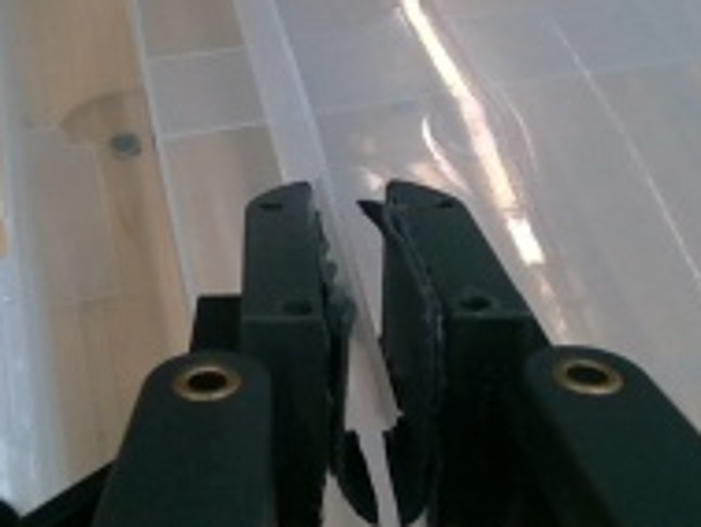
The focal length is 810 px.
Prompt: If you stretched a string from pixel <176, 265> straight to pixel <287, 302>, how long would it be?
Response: approximately 220 millimeters

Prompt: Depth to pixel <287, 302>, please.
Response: approximately 83 millimeters

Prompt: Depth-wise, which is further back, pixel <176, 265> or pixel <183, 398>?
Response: pixel <176, 265>

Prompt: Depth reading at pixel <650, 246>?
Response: approximately 216 millimeters

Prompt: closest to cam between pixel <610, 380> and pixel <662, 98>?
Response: pixel <610, 380>

